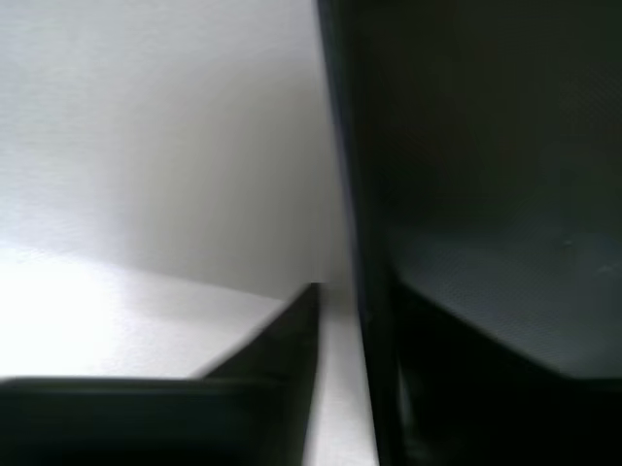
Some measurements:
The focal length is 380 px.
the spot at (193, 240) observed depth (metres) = 0.105
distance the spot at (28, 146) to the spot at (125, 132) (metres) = 0.025
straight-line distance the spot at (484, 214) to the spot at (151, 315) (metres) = 0.100
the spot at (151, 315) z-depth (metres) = 0.109
